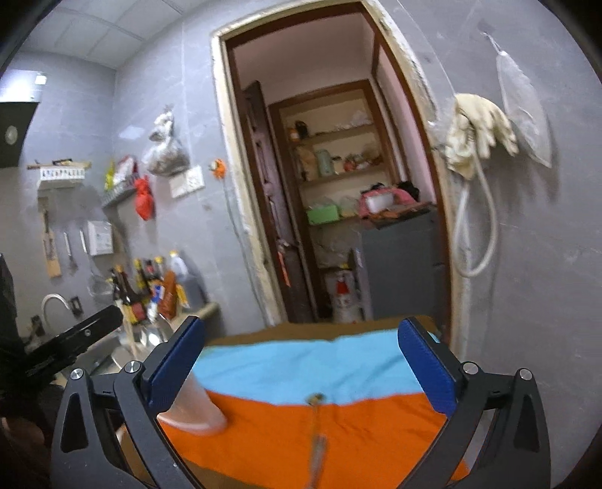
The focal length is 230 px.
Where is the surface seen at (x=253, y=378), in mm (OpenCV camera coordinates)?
(-82, 231, 368)

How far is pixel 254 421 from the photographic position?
0.272m

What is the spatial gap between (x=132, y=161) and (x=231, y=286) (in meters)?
0.776

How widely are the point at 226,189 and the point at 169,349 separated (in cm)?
78.8

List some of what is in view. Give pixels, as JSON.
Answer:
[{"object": "spoon", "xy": [318, 454]}]

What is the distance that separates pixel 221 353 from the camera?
1.500ft

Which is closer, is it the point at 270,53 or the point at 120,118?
the point at 120,118

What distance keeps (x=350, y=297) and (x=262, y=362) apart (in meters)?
1.388

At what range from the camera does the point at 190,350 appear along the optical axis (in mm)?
94

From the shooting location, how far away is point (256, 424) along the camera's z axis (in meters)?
0.266

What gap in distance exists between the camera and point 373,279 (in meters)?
1.094

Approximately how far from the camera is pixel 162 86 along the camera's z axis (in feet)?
2.489

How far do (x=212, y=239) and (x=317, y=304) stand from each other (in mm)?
1447

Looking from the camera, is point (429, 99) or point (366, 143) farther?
point (366, 143)

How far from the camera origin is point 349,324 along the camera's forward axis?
484 millimetres

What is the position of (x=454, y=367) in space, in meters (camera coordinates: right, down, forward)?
(0.057, 0.043, 0.063)

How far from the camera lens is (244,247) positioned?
0.823 metres

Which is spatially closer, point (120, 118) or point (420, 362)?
point (420, 362)
